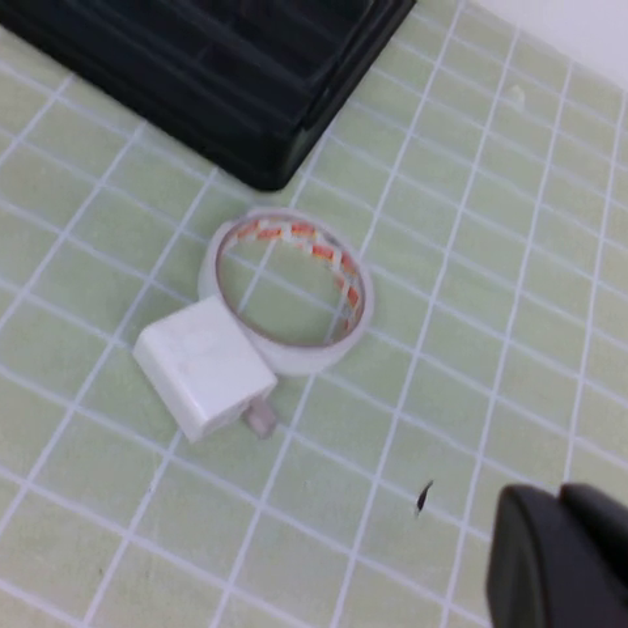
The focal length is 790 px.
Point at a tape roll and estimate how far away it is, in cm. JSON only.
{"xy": [284, 225], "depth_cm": 44.8}
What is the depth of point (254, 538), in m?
0.36
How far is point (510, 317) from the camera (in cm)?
48.2
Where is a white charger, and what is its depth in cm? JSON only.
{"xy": [196, 356], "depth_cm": 36.7}
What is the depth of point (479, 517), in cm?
40.5
